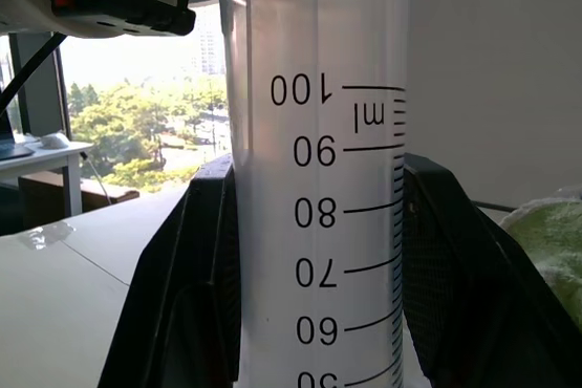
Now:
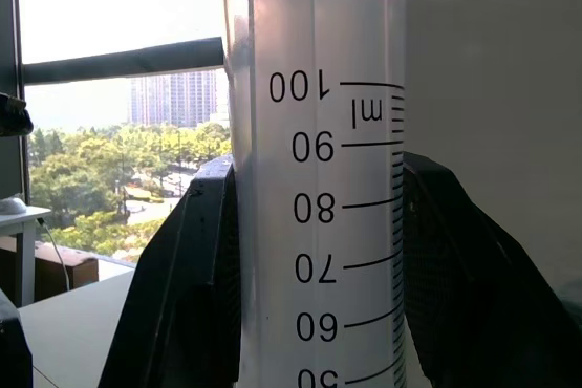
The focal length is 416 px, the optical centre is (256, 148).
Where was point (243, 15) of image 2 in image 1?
moved
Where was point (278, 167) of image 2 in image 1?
moved
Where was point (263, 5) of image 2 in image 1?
moved
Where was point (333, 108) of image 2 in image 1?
moved
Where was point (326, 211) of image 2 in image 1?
moved
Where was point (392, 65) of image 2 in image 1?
on the gripper
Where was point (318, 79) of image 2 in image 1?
moved
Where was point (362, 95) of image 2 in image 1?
moved
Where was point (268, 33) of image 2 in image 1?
moved
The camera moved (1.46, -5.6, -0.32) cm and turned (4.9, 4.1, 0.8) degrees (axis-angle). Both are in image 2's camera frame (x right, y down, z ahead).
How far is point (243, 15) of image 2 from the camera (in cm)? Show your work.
Same point in image 1: it moved, so can't triangulate
Estimated depth ≈ 7.5 cm
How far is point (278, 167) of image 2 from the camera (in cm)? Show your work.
Same point in image 1: it moved, so can't triangulate
Estimated depth ≈ 7.3 cm
